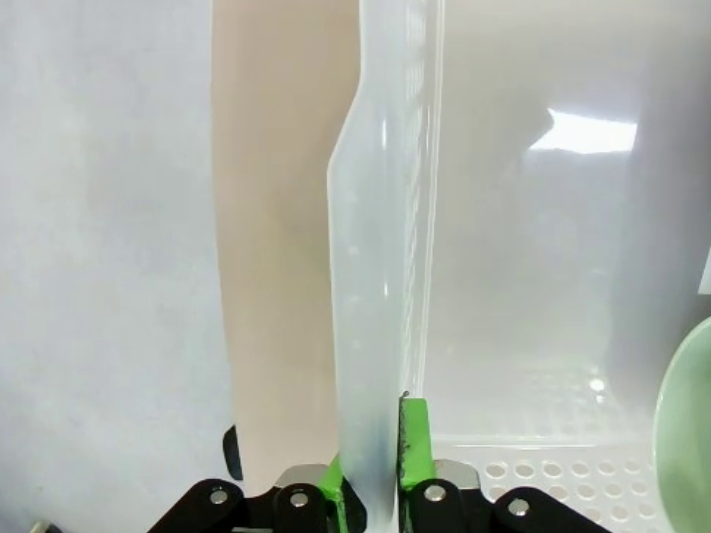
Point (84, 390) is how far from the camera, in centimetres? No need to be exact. ~168 cm
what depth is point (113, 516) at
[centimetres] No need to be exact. ~207 cm
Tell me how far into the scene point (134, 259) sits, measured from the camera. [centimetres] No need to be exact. ~136 cm
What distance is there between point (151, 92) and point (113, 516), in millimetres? ~1906 mm
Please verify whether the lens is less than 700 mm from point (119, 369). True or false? False
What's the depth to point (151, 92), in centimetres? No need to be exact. ~114 cm
